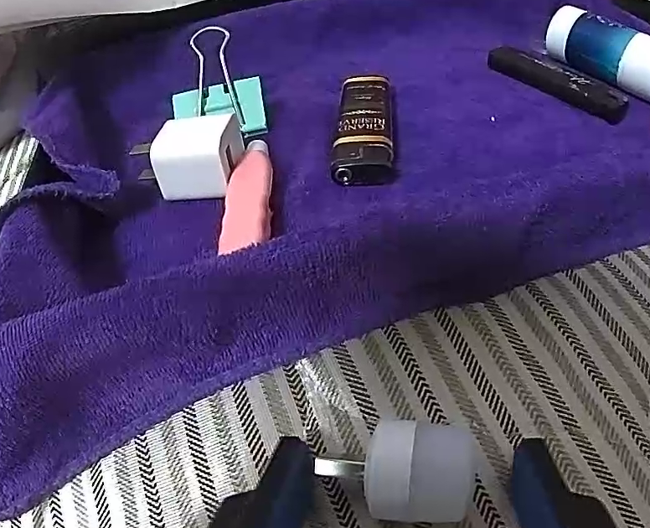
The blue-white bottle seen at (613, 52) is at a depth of 0.224 metres.
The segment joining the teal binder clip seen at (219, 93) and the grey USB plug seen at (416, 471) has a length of 0.184 metres.
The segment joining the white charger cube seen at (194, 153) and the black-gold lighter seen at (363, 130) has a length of 0.066 metres.
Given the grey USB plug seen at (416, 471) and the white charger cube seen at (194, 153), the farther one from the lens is the white charger cube.
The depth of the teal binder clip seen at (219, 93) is 0.221 metres.
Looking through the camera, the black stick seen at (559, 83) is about 0.226 metres away.
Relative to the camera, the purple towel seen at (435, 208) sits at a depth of 0.127 metres.
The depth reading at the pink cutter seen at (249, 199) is 0.172 metres.
